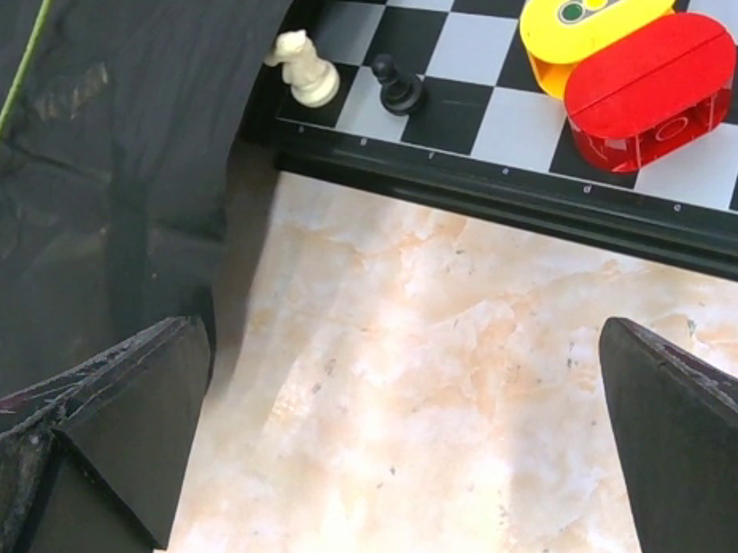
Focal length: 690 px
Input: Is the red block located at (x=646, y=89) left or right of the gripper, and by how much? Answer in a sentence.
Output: To line the gripper up with the red block located at (x=646, y=89), it needs to move 89 mm to the right.
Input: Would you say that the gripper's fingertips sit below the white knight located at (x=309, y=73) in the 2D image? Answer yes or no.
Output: Yes.
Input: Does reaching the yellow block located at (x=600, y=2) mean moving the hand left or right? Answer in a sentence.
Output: Compared with the jaws, the yellow block located at (x=600, y=2) is off to the right.
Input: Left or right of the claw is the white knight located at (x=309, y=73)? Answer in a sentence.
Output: To bring the tool in line with the white knight located at (x=309, y=73), nudge it left.
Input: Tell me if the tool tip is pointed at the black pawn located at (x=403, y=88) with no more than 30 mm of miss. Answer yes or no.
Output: No.
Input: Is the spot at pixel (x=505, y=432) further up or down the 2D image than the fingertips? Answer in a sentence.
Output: The spot at pixel (x=505, y=432) is further down in the 2D image.
